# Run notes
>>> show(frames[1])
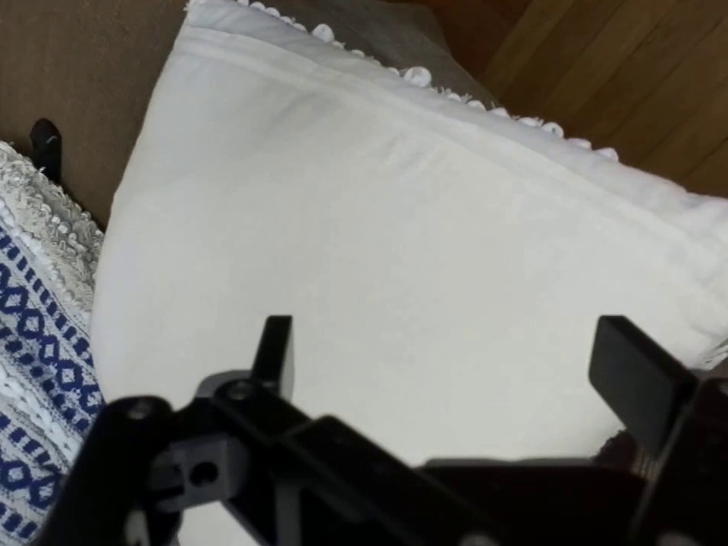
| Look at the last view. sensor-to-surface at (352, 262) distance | 33.2 cm. |
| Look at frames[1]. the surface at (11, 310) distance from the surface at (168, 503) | 69.2 cm. |
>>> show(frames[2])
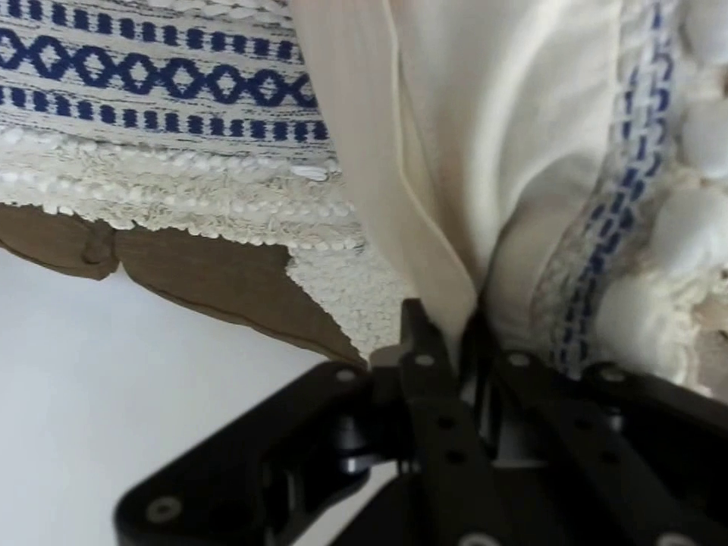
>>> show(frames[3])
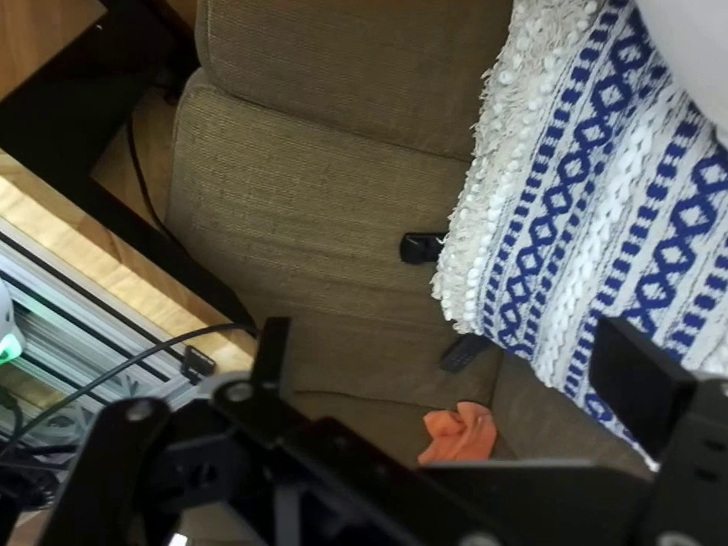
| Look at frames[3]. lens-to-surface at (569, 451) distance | 90.6 cm. |
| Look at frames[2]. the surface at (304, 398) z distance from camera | 11.1 cm. |
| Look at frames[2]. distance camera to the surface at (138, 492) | 8.6 cm. |
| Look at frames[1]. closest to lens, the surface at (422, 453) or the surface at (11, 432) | The surface at (422, 453). |
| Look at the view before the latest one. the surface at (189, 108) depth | 54.8 cm. |
